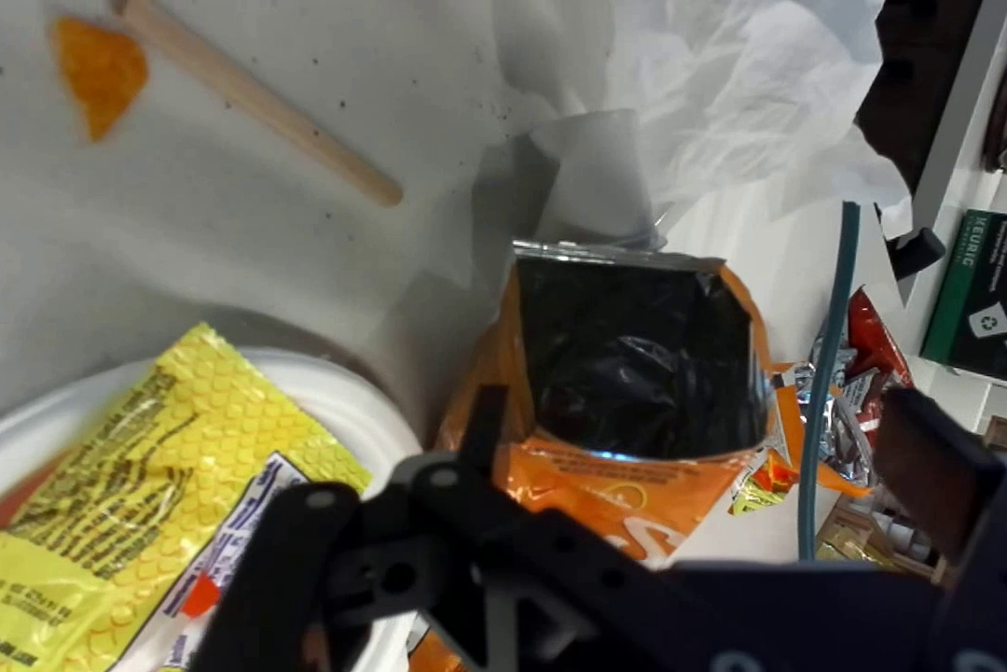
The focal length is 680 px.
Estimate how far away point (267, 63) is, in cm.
15.6
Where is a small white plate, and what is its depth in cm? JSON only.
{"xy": [347, 382], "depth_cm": 17.6}
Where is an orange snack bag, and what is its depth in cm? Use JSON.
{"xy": [632, 355], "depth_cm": 18.8}
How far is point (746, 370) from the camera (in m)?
0.20
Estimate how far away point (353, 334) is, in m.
0.19
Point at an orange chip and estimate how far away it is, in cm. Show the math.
Location: (102, 75)
Endpoints: (64, 85), (142, 49)
Size in the image = √((142 - 64)² + (85 - 49)²) = 86 px
Real size ≈ 1.6 cm
Depth = focal length × real size / size in the image = 680 × 1.6 / 86 = 12.7 cm
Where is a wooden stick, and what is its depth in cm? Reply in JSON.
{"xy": [268, 102], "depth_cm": 15.8}
